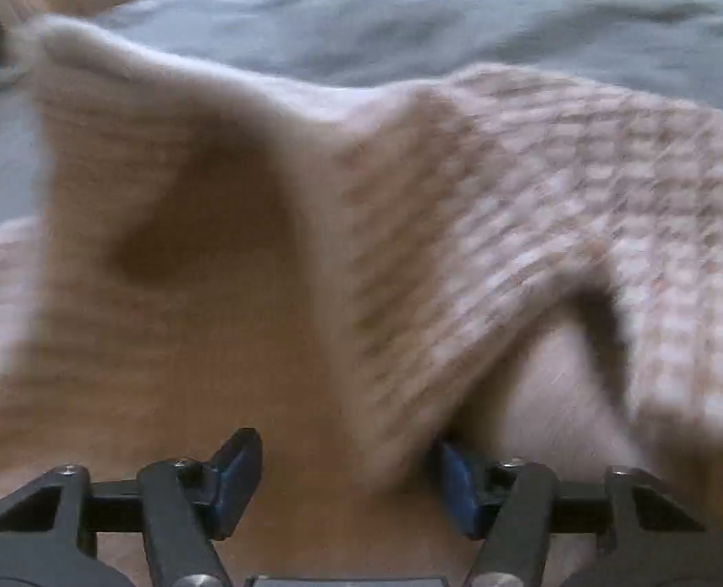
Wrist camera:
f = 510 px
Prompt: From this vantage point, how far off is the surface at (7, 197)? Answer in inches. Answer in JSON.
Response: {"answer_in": 18.5}

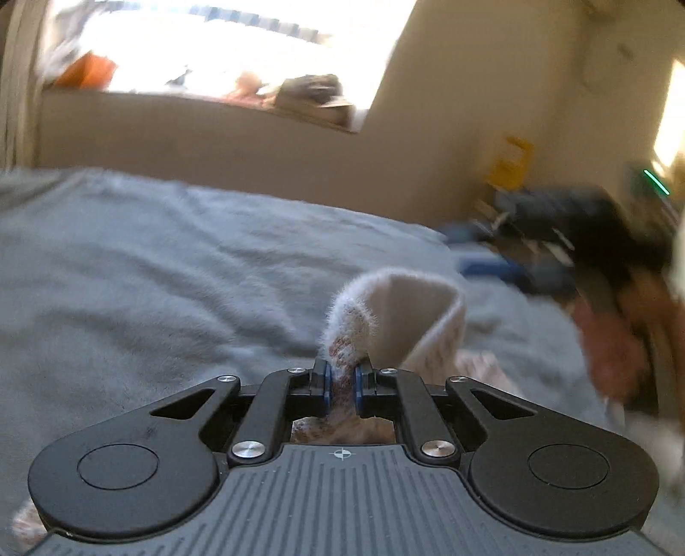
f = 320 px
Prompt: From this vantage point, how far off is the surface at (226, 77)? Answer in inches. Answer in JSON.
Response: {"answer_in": 51.9}

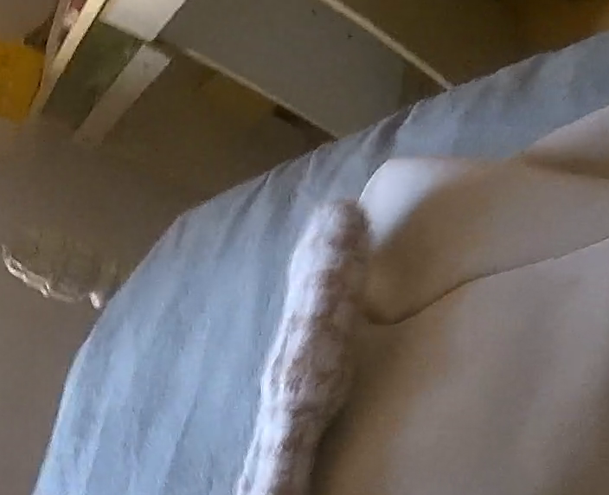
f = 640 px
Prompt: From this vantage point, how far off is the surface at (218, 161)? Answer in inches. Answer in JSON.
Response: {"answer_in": 59.9}

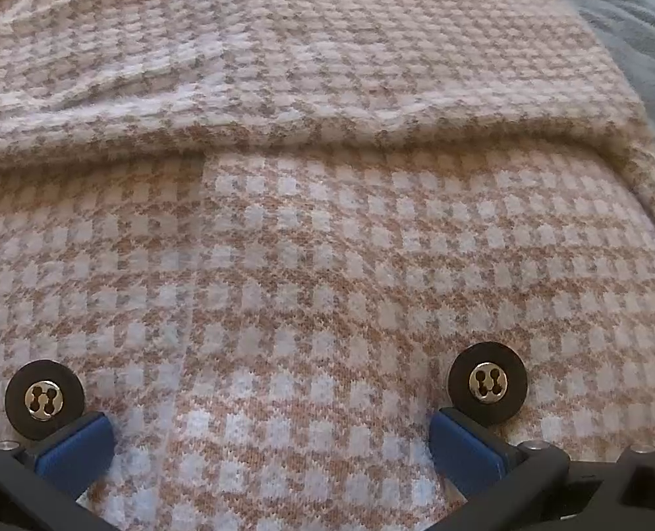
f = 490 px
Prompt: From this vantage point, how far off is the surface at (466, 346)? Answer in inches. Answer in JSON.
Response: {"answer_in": 6.0}

